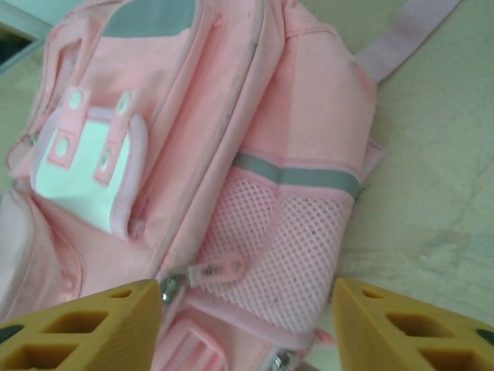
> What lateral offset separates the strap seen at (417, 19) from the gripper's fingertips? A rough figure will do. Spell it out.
right eleven centimetres
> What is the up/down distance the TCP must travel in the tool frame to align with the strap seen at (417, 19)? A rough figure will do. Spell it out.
up eight centimetres
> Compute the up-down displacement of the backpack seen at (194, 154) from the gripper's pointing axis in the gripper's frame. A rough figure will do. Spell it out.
up two centimetres
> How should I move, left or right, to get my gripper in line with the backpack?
left
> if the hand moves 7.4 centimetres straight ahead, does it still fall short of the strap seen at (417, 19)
yes
